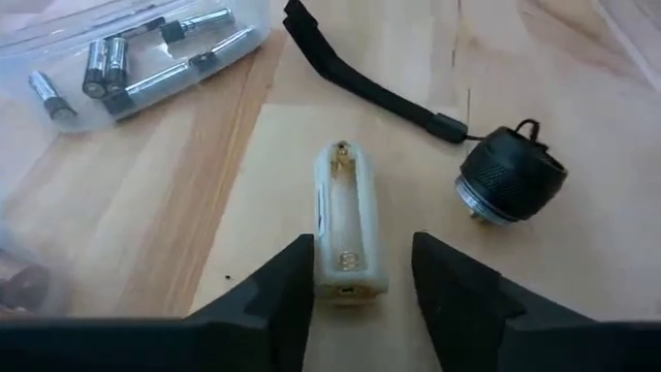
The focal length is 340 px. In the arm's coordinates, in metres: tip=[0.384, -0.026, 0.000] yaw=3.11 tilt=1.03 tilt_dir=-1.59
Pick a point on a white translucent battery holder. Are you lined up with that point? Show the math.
White translucent battery holder: pixel (349, 268)
Going straight down, the gripper lands at: (364, 248)
Error right in the picture ~ -0.006 m
Error up in the picture ~ -0.012 m
Picture right, in the arm's axes = (cos(yaw), sin(yaw)) = (cos(3.11), sin(3.11)) = (-1.000, 0.032)
Picture up, in the arm's axes = (-sin(yaw), cos(yaw)) = (-0.032, -1.000)
Move = error right * picture right + error up * picture up = -0.006 * (-1.000, 0.032) + (-0.012) * (-0.032, -1.000) = (0.006, 0.012) m
Target = tip + move = (0.384, -0.026) + (0.006, 0.012) = (0.390, -0.014) m
Length of the move = sqrt(0.006**2 + 0.012**2) = 0.013 m
Lined up (within 0.02 m)? 0.013 < 0.02, so yes
